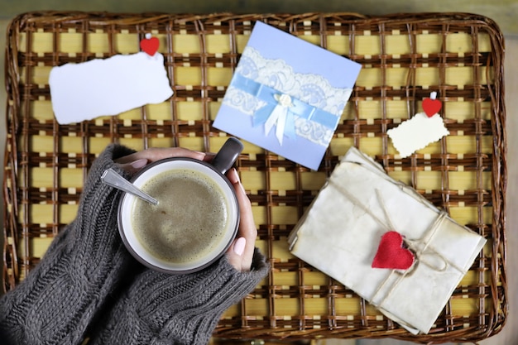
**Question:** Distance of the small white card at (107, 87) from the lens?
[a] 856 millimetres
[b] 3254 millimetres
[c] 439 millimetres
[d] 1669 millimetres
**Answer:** [a]

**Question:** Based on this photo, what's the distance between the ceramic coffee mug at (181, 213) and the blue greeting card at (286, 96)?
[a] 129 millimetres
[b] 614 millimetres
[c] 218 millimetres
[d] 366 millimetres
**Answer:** [c]

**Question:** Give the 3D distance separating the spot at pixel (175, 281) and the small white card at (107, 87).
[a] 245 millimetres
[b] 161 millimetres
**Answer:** [a]

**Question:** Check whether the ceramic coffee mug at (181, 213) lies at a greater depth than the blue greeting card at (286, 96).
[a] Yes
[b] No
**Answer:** [b]

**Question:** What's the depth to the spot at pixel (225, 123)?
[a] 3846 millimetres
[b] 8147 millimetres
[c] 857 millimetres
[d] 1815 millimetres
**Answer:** [c]

